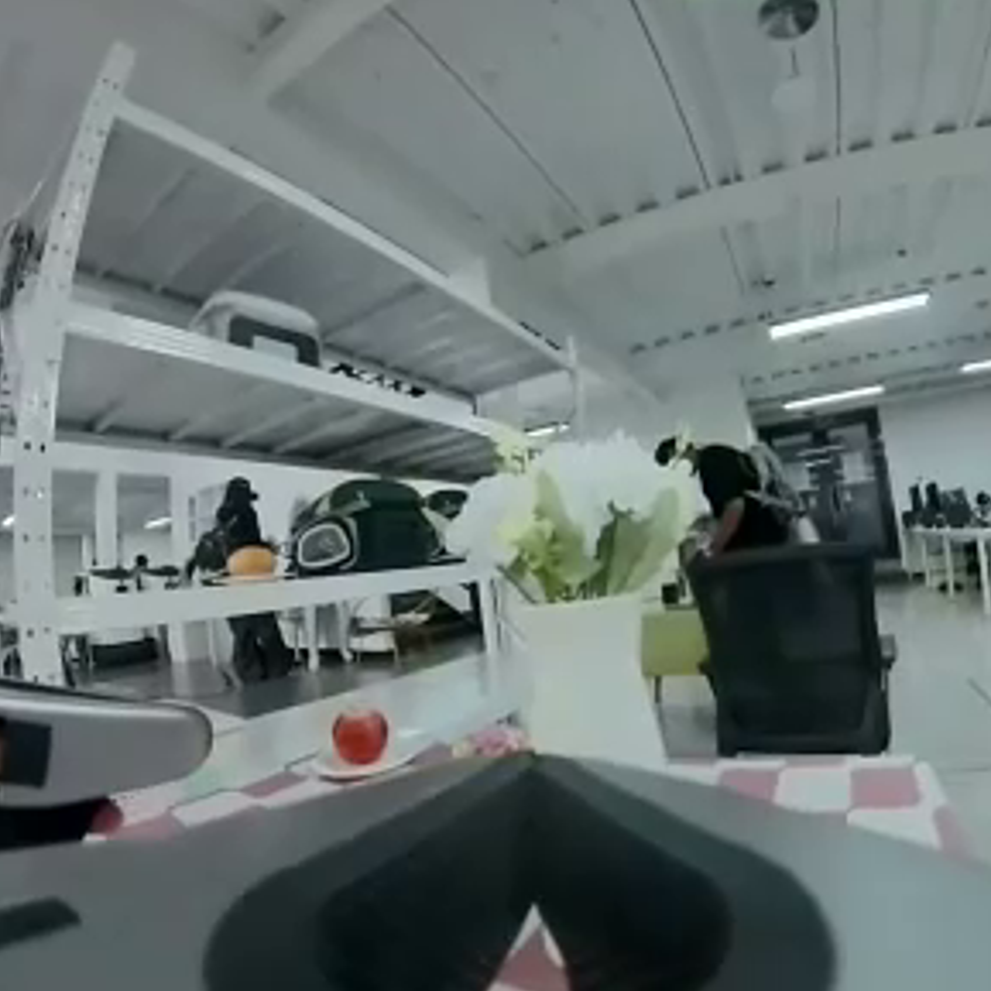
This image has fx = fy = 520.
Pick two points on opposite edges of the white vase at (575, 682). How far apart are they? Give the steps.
Physical size ≈ 6.7 cm
Edge pixels: (525, 690), (640, 674)
Size in pixels = √((640 − 525)² + (690 − 674)²) = 116 px
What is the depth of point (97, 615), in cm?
56.7
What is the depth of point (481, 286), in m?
2.554
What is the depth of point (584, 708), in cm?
27.2
